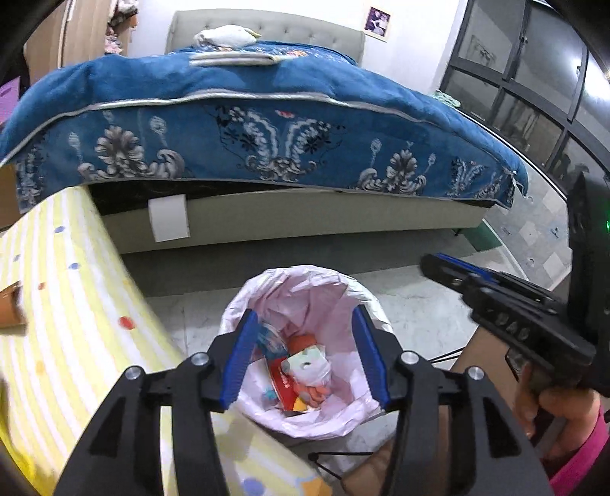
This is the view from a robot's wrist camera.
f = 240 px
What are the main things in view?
Bed, blanket, lined bin with rubbish, striped cloth, gripper, hand, windows
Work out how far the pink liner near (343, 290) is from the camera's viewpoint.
16.0 in.
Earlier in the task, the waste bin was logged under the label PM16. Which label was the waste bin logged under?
The waste bin was logged under the label PM16.
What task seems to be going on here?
Someone seems to be using a gripper to put rubbish into a bin, or to handle the bin itself.
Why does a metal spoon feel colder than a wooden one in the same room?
Metal conducts heat away from your hand faster than wood does.
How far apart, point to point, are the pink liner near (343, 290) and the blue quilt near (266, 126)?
12.4 in.
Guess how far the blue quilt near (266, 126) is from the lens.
13.8 in.
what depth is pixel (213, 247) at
28.5 in.
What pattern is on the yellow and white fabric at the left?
It has stripes with small coloured dots scattered over them.
